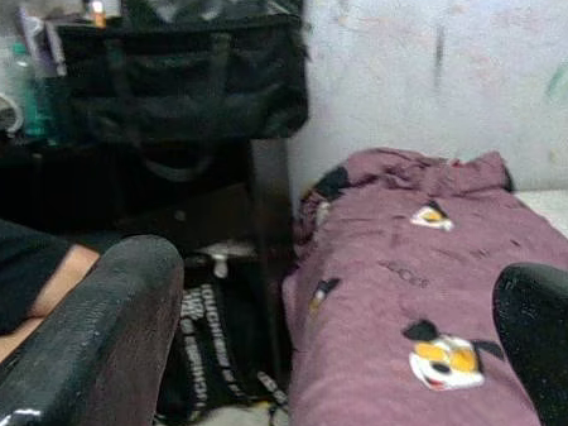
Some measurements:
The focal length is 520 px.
Prompt: Quick one: depth of the surface at (x=52, y=285)?
Response: It's 76 centimeters away.

Prompt: Which is further off, the surface at (x=462, y=154) or the surface at (x=200, y=71)?
Response: It's the surface at (x=462, y=154).

Prompt: Is it the case that the surface at (x=44, y=258) is closer to the camera than the surface at (x=255, y=277)? Write 1 for yes and 0 for no.
Response: 1

Prompt: How distant is the surface at (x=52, y=285) from the surface at (x=462, y=154)?
Response: Somewhere around 97 centimeters.

Prompt: How much distance separates the camera from the surface at (x=236, y=4)?
Response: That's 123 centimeters.

